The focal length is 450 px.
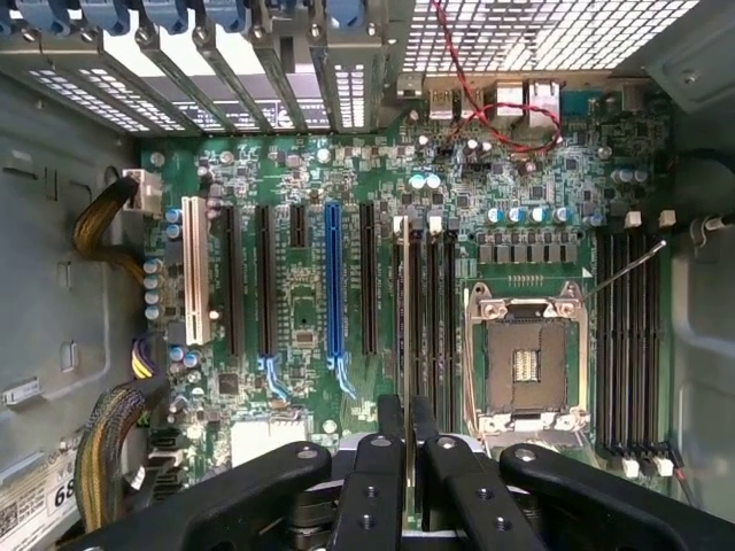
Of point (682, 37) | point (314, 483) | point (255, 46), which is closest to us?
point (314, 483)

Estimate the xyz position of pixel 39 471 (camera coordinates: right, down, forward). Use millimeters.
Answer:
(-140, 82, 192)

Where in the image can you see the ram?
[404, 309]

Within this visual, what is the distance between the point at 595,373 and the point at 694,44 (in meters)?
0.180

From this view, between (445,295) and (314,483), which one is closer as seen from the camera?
(314,483)

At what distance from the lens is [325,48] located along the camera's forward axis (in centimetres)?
16.3

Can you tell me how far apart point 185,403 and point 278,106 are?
0.180 m

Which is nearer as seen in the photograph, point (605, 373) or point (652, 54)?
point (652, 54)

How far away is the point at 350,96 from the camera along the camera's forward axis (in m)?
0.210

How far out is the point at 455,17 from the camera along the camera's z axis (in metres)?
0.176

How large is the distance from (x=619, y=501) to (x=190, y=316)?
0.227 meters

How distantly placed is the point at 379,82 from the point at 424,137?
0.063 metres

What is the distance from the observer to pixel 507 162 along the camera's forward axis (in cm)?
26.9

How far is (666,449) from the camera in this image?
0.273 m

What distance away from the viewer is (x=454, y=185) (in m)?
0.269

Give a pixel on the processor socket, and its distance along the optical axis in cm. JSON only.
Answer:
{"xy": [526, 363], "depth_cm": 27.3}

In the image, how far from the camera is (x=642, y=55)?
8.43 inches

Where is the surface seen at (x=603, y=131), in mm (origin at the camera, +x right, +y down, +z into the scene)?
(143, -90, 270)

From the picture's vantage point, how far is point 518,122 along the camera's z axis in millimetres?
254
